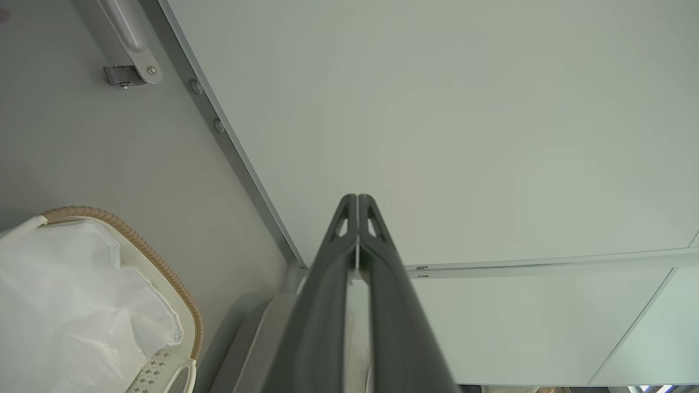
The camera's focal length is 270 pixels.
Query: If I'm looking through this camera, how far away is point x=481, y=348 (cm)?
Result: 108.1 centimetres
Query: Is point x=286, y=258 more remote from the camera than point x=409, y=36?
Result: yep
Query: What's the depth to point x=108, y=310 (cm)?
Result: 36.0 centimetres
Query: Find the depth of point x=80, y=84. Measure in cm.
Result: 40.4 centimetres
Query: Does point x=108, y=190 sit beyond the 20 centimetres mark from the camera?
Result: yep
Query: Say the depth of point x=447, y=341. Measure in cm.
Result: 107.7 centimetres
